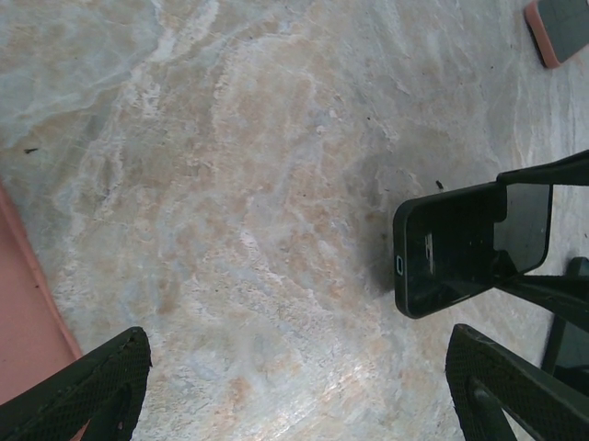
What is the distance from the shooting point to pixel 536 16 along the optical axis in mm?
371

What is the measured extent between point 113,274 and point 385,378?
6.97 inches

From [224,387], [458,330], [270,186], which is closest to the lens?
[458,330]

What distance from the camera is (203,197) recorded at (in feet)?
0.613

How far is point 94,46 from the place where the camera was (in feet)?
0.550

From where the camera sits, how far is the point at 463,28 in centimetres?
32.0

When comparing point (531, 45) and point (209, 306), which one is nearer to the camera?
point (209, 306)

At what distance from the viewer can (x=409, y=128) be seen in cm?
27.0

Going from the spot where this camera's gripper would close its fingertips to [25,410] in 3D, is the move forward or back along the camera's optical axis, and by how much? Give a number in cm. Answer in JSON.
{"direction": "back", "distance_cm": 3.8}

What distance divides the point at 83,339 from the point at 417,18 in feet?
1.044

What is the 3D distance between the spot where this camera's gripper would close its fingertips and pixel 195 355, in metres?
0.100

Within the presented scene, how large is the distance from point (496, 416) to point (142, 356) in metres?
0.086

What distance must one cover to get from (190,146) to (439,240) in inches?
5.99

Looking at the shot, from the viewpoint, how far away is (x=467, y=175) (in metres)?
0.301

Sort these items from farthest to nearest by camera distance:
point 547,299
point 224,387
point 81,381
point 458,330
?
1. point 547,299
2. point 224,387
3. point 458,330
4. point 81,381

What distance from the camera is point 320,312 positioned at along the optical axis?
21.5 centimetres

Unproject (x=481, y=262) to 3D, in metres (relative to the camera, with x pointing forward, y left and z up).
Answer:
(0.235, -0.124, -0.026)

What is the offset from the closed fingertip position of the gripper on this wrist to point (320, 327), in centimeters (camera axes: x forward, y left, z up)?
(11.8, -1.5, -3.0)

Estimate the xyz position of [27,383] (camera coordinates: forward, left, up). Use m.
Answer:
(0.140, 0.105, -0.064)

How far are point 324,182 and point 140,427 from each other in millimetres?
161

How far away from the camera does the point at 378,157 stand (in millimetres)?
251

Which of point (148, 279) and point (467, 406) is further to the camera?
point (148, 279)

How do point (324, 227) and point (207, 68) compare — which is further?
point (324, 227)

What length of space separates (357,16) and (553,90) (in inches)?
11.06

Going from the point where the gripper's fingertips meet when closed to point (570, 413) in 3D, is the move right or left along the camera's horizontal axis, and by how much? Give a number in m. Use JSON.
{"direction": "right", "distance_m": 0.041}

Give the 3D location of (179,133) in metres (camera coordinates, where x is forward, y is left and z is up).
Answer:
(0.184, 0.058, 0.045)

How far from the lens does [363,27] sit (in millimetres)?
257
